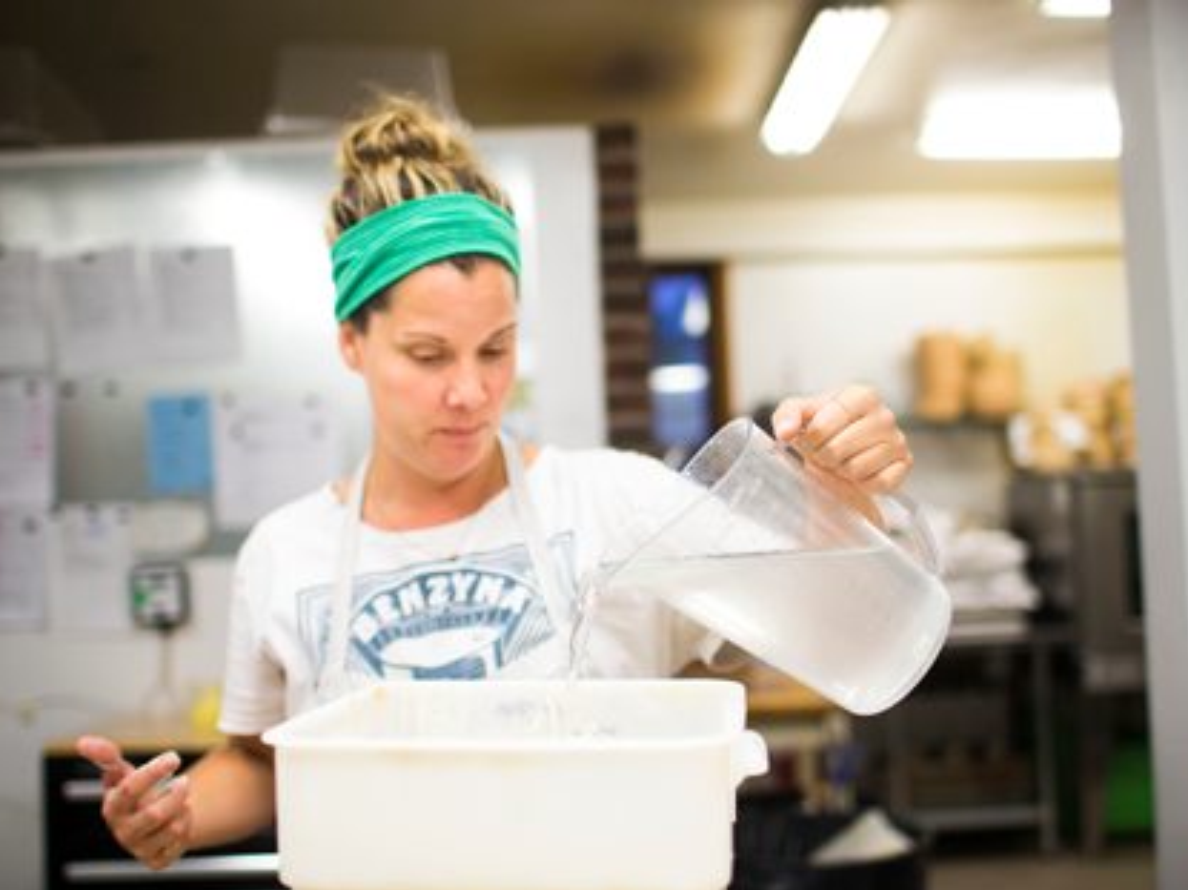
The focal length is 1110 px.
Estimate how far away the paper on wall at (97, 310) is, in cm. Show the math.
Endpoints: (98, 249), (98, 370)
True span ≈ 26.8 cm
Span in pixels = 370 − 249 = 121 px
Distance = focal length × true span ÷ span in pixels = 1110 × 26.8 ÷ 121 = 245.9 cm
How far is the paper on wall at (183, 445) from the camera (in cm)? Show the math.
Endpoints: (178, 393), (180, 496)
True span ≈ 22.8 cm
Span in pixels = √((180 − 178)² + (496 − 393)²) = 103 px
Distance = focal length × true span ÷ span in pixels = 1110 × 22.8 ÷ 103 = 245.7 cm
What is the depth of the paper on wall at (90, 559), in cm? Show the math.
Endpoints: (92, 503), (89, 630)
True span ≈ 28.1 cm
Span in pixels = √((92 − 89)² + (630 − 503)²) = 127 px
Distance = focal length × true span ÷ span in pixels = 1110 × 28.1 ÷ 127 = 245.6 cm
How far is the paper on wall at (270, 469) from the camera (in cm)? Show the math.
Endpoints: (248, 393), (248, 528)
True span ≈ 29.8 cm
Span in pixels = 528 − 393 = 135 px
Distance = focal length × true span ÷ span in pixels = 1110 × 29.8 ÷ 135 = 245.0 cm
